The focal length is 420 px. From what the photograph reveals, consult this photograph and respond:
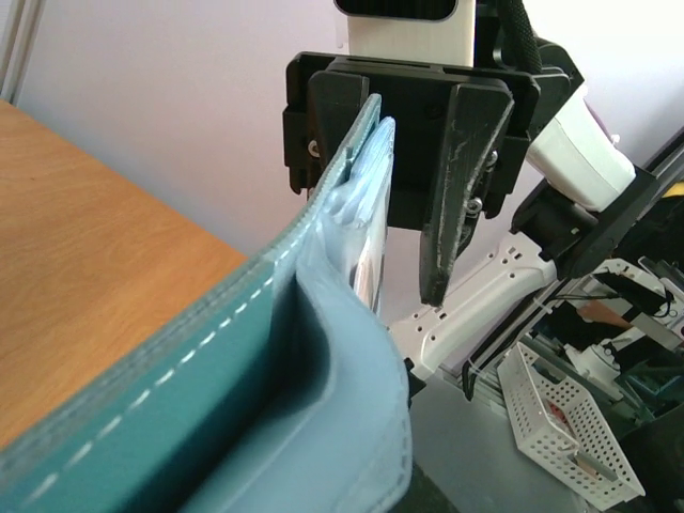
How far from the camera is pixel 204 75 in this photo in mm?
701

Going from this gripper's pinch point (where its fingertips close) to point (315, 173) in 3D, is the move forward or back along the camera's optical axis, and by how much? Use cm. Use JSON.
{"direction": "forward", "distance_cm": 9.1}

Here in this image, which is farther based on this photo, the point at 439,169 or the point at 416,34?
the point at 416,34

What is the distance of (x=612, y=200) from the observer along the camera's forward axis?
39.7 centimetres

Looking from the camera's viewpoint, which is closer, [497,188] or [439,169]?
[439,169]

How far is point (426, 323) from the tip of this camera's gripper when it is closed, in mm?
400

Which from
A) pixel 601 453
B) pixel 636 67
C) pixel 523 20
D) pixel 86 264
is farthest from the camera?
pixel 601 453

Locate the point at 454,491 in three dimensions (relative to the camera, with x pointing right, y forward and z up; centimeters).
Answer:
(16.1, 57.6, -33.0)

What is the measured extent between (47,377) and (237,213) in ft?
1.440

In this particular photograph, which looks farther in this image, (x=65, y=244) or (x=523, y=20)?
(x=65, y=244)

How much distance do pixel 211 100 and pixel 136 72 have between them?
0.138 m

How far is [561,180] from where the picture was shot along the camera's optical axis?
379 millimetres

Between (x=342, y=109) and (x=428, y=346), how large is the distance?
14.73 inches

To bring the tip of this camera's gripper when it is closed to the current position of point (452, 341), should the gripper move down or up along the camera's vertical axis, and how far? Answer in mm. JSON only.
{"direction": "down", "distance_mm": 65}

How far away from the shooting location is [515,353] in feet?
3.039

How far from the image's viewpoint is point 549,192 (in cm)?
43.8

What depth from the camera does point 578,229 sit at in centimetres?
42.3

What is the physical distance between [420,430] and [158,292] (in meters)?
0.437

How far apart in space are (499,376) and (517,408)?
131 millimetres

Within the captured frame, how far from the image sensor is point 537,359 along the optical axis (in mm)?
978

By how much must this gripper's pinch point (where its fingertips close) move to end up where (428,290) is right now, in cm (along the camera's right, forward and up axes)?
(2.4, 2.2, 2.4)

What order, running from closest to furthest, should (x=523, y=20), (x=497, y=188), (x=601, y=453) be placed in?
(x=497, y=188)
(x=523, y=20)
(x=601, y=453)

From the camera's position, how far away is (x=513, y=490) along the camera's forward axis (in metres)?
0.648

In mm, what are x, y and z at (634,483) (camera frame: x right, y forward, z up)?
(504, 708, -393)

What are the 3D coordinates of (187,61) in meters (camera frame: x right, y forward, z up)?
(-0.253, 0.697, 0.322)

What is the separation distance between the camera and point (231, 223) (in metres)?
0.783

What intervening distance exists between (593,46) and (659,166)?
0.665 feet
